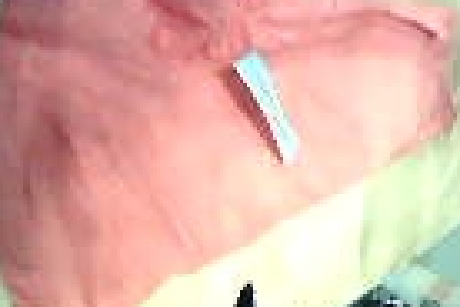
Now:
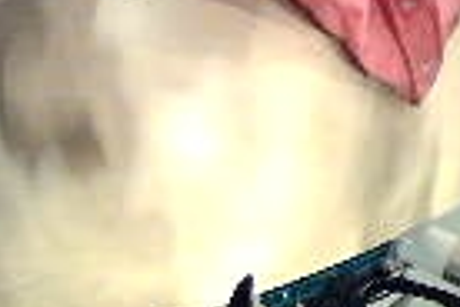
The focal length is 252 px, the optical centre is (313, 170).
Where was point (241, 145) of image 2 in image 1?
[205, 305]
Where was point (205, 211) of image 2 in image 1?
out of view
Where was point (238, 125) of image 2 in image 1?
[199, 298]
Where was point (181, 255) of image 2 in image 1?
out of view
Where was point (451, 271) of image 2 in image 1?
out of view
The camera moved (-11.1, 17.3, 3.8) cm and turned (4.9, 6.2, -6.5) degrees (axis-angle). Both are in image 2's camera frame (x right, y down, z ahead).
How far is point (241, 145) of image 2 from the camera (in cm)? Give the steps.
Same point in image 1: (205, 305)
Lens distortion: too large to triangulate
Estimated depth ≈ 18.0 cm
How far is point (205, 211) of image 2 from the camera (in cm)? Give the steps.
Same point in image 1: out of view, so can't triangulate
Estimated depth ≈ 17.6 cm
